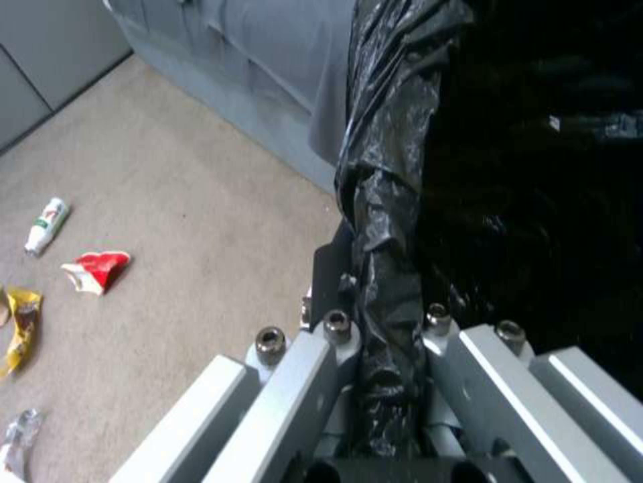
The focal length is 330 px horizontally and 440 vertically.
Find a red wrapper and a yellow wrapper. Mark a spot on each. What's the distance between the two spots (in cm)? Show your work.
Red wrapper: at (97, 270), depth ≈ 73.7 cm
Yellow wrapper: at (20, 326), depth ≈ 73.7 cm
Gap in the image plane ≈ 20.1 cm
Depth gap = 73.7 - 73.7 = 0.0 cm
Distance = √(gap in the image plane² + depth gap²) = √(20.1² + 0.0²) = 20.1 cm
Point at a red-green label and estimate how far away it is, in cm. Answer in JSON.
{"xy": [45, 225], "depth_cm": 90.0}
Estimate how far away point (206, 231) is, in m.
0.756
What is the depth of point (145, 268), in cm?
75.4
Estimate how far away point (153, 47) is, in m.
1.126
